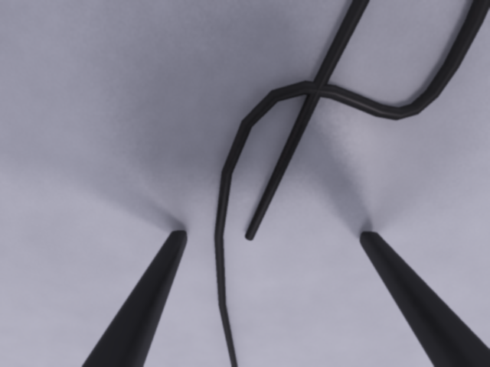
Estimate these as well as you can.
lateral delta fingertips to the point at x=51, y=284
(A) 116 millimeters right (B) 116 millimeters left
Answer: B
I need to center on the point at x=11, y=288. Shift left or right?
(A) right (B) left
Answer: B
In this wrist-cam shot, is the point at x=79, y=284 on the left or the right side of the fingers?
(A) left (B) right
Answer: A
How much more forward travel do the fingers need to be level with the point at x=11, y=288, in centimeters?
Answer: 0.6 centimeters
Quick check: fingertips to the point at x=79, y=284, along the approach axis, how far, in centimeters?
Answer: 0.6 centimeters
